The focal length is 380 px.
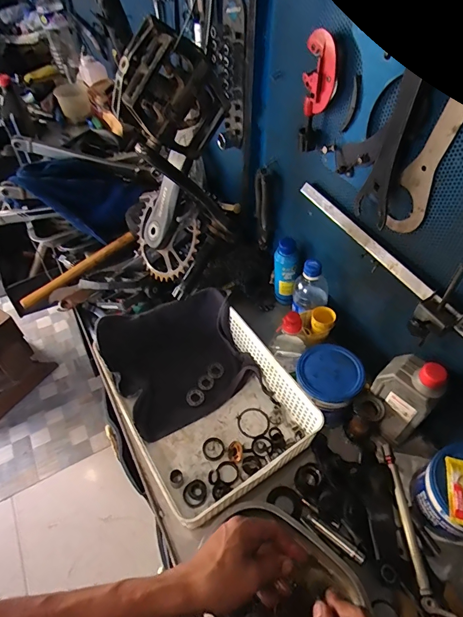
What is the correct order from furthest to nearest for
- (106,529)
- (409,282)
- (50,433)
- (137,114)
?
(50,433) > (106,529) > (409,282) > (137,114)

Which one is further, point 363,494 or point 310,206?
point 310,206

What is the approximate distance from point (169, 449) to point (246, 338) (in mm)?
225

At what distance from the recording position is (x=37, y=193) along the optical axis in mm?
809

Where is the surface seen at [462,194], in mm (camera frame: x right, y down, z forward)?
(260, -128, 426)

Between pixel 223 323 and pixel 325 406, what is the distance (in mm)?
239

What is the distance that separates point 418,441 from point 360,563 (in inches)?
8.50

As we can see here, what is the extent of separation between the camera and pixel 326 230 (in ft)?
2.133

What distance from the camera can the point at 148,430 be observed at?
1.986 feet

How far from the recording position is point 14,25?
2041 millimetres

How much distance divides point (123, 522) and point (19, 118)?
1268 mm

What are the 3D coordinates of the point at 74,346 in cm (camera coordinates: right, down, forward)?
(-74.5, 17.8, 181.0)

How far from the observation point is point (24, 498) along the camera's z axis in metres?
1.359

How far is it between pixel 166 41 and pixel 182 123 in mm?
74

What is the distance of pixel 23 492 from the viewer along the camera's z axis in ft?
4.488

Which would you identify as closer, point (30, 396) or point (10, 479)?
point (10, 479)

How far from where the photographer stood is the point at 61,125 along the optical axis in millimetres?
1337

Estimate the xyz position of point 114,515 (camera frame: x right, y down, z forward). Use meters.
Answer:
(-0.400, 0.707, 1.315)

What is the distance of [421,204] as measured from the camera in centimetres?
46.5

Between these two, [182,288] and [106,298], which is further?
[106,298]

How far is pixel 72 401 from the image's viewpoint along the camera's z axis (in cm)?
158.6

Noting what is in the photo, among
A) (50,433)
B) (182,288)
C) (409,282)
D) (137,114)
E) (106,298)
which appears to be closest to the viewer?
(137,114)

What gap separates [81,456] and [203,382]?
1028 mm
